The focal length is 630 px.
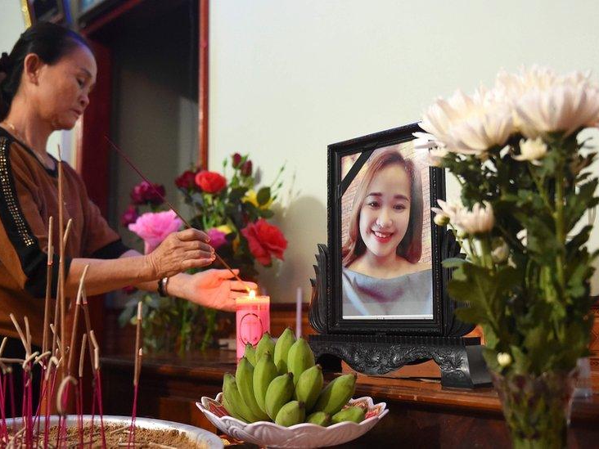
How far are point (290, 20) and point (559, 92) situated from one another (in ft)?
3.88

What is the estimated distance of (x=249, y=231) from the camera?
1.43 m

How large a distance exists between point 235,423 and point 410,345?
31 cm

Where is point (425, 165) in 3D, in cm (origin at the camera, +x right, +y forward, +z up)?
(19, 95, 9)

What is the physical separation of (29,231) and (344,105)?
743mm

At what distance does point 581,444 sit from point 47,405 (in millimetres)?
568

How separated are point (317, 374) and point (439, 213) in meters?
0.23

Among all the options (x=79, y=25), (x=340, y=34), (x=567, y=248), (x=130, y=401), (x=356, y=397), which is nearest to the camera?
(x=567, y=248)

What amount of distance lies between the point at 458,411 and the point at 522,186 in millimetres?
321

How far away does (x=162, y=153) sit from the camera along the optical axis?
2.72 metres

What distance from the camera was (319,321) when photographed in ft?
3.41

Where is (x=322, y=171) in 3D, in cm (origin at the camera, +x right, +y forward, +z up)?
(5, 148, 12)

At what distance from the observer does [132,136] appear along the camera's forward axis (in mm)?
2630

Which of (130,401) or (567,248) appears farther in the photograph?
(130,401)

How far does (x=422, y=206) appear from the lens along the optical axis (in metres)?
0.95

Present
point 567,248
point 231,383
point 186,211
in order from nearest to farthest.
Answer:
point 567,248, point 231,383, point 186,211

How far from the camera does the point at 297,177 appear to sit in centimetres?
153

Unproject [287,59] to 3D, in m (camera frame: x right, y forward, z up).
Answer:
(-0.03, 1.60, 0.42)

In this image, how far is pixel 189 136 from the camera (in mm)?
2699

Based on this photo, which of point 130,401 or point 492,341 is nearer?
point 492,341

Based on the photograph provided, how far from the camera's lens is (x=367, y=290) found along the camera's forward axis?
38.9 inches

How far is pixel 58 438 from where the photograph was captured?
1.93ft
